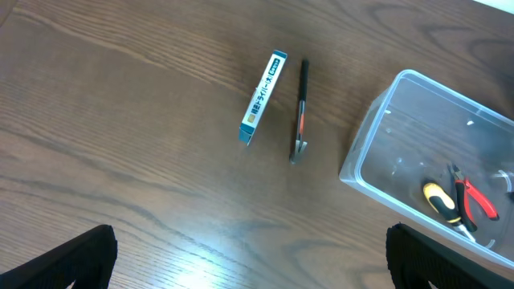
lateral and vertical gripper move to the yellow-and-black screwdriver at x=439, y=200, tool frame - 11.3 inches right, 7.4 inches down
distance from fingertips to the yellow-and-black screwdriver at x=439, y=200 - 16.9 inches
